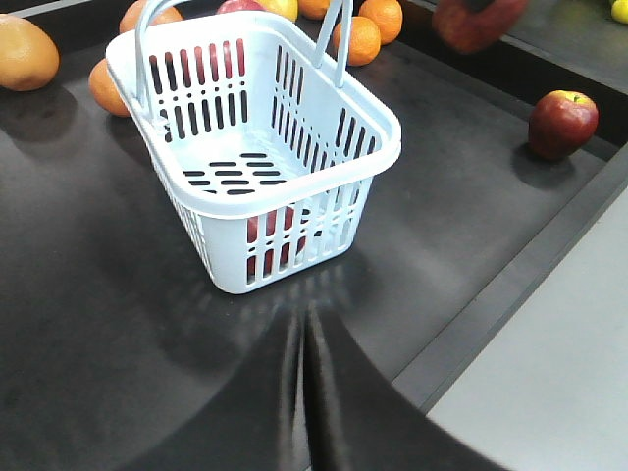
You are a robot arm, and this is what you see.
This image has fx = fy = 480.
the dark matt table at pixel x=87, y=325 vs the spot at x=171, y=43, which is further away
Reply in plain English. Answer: That would be the spot at x=171, y=43.
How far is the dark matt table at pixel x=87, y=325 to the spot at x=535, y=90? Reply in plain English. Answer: It comes to 65 cm.
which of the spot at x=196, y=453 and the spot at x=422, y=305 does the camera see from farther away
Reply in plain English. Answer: I think the spot at x=422, y=305.
